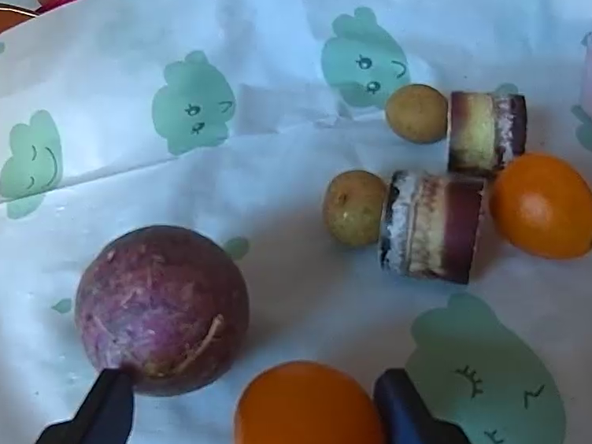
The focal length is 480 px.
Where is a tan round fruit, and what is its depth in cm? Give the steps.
Pixel: (355, 196)
Opposite edges: (346, 245), (360, 170)
Apparent span = √((360 - 346)² + (245 - 170)²) = 76 px
Actual span ≈ 2.6 cm
Distance from the camera = focal length · actual span / apparent span = 480 · 2.6 / 76 = 16.4 cm
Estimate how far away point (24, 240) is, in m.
0.210
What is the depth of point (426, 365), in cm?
13.1
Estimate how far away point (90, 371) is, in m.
0.154
